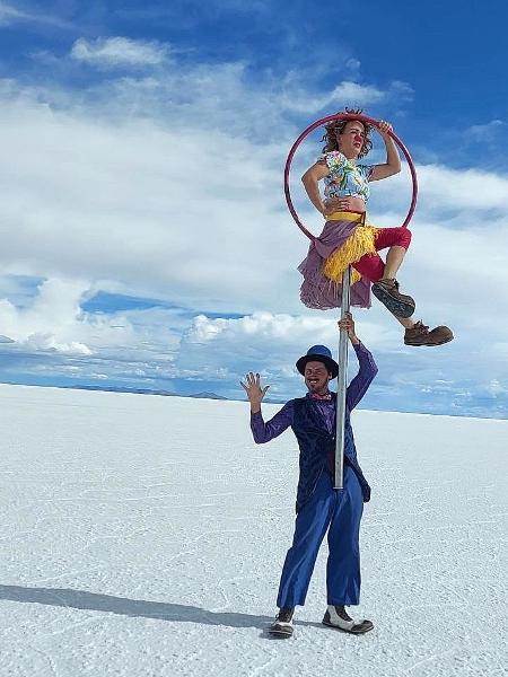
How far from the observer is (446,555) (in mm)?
4941

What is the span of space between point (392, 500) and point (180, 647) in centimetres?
395

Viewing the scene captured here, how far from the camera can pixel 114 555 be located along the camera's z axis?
181 inches

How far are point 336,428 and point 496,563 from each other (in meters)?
2.10

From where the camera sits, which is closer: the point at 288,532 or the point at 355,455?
the point at 355,455

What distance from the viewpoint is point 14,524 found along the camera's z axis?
5.21 meters

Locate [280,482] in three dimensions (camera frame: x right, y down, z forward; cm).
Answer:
(26, 143, 756)

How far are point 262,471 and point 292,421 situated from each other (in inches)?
190

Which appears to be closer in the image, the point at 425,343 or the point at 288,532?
the point at 425,343

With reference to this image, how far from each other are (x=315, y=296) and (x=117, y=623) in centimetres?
173

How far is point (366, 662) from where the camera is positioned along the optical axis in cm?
311

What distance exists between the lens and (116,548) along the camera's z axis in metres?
4.74

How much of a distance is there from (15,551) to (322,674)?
2320 mm

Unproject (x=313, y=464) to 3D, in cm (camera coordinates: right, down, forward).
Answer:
(27, 57, 347)

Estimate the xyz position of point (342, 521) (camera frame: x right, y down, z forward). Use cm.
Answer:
(40, 83, 344)

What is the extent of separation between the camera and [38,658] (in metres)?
3.00

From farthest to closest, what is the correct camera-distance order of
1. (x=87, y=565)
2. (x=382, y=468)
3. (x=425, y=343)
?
(x=382, y=468)
(x=87, y=565)
(x=425, y=343)

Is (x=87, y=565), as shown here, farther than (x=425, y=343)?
Yes

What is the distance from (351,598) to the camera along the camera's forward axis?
11.3 ft

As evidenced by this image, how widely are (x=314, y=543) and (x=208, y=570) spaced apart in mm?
1156

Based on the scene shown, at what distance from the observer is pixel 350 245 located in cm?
325

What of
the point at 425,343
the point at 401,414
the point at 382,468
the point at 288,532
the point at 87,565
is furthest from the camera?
the point at 401,414

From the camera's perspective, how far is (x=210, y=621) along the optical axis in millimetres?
3521
